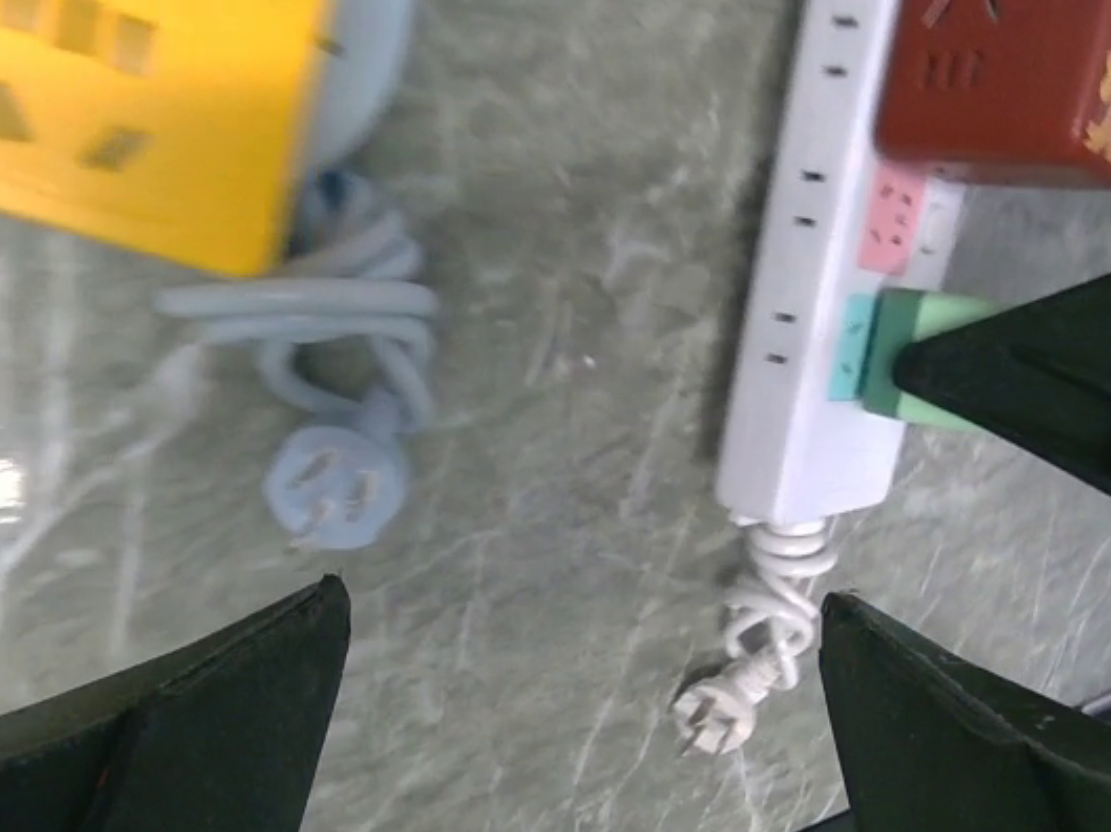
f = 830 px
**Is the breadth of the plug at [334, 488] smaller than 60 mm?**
yes

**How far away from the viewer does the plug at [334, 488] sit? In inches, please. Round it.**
roughly 9 in

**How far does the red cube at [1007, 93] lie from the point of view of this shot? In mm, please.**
roughly 203 mm

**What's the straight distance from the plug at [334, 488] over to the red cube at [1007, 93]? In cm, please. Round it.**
roughly 20 cm

